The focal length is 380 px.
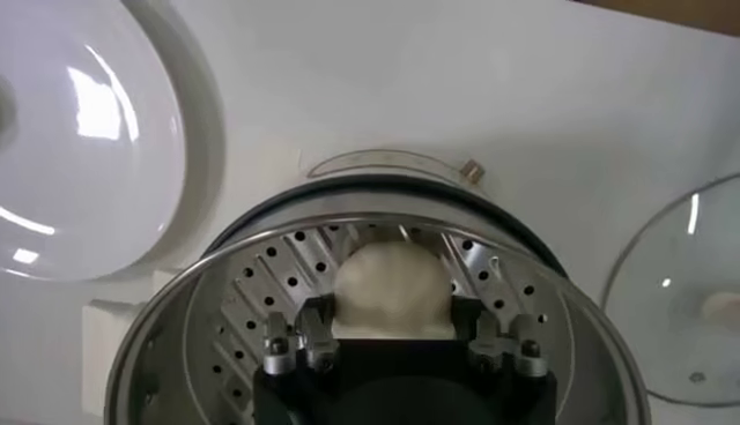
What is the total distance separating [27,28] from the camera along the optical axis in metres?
0.338

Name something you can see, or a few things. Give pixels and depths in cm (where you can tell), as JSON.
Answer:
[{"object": "shiny perforated steel steamer", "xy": [249, 283], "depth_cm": 25.7}, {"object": "smooth cream-white baozi", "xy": [391, 286]}]

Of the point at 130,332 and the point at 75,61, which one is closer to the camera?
the point at 130,332

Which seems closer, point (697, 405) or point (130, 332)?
point (130, 332)

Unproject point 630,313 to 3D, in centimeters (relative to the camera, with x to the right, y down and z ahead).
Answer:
(28.4, 11.0, 41.5)

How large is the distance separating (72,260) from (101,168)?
0.115 meters

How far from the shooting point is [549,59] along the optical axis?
33.9 cm

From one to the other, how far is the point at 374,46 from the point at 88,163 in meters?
0.307

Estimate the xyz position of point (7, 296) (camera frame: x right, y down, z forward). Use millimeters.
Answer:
(-422, 95, 433)

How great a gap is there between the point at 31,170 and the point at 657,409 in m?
0.760

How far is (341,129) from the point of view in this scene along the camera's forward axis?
1.196ft

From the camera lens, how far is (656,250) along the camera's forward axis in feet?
1.286

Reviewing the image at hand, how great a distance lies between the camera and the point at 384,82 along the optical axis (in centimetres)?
34.9

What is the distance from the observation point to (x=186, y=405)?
0.278 m

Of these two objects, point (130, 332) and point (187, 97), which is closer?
point (130, 332)

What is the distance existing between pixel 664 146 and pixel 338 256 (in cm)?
33.6

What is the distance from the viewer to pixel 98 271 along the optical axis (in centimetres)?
40.8

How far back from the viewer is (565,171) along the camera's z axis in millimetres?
372
